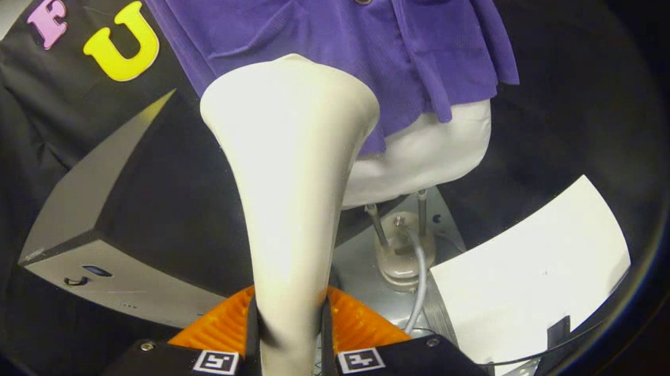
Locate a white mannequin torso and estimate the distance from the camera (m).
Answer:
[429,148], 0.341 m

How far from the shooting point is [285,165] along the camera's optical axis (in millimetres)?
112

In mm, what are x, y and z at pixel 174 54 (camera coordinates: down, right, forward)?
(-511, -505, 619)

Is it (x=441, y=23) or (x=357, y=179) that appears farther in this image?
(x=357, y=179)

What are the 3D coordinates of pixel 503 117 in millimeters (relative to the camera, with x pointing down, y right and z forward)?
(-274, 624, 757)

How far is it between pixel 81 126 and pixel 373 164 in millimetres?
1074

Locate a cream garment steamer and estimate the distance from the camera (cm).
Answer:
(291, 183), 11.2 cm

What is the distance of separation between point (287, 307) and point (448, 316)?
19.16 inches

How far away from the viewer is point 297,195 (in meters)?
0.113

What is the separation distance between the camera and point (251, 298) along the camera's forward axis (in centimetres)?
11.8

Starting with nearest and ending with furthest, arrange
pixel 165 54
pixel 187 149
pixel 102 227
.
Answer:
pixel 102 227, pixel 187 149, pixel 165 54

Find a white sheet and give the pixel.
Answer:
(524, 278)

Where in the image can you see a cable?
(422, 277)

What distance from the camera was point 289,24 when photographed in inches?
8.73

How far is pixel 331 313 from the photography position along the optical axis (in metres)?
0.106

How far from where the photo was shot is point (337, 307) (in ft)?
0.371

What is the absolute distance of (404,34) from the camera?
0.211 meters

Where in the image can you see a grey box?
(105, 262)

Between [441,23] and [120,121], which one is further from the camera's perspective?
[120,121]

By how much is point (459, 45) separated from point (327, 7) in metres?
0.160

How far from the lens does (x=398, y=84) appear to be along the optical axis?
262 millimetres

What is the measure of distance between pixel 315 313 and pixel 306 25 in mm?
294
